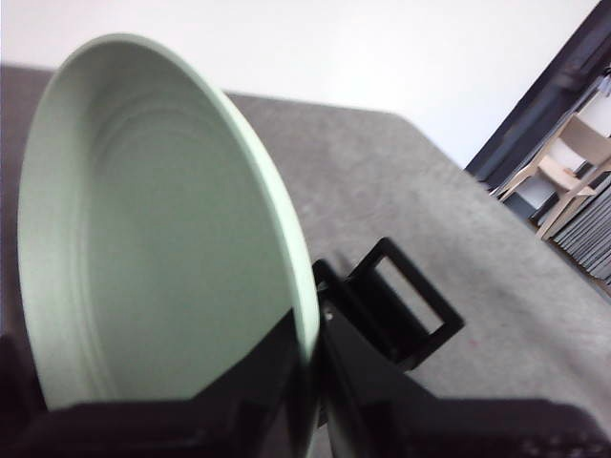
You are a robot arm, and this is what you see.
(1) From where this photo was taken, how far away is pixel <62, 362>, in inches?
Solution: 9.0 inches or so.
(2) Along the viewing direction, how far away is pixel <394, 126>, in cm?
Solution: It's roughly 100.2 centimeters from the lens.
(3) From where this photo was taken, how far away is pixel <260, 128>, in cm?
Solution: 69.1 centimeters.
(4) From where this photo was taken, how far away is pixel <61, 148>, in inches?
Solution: Approximately 8.3 inches.
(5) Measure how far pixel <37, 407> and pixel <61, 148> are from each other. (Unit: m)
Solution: That's roughly 0.135 meters.
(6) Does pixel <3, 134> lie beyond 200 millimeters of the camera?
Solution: yes
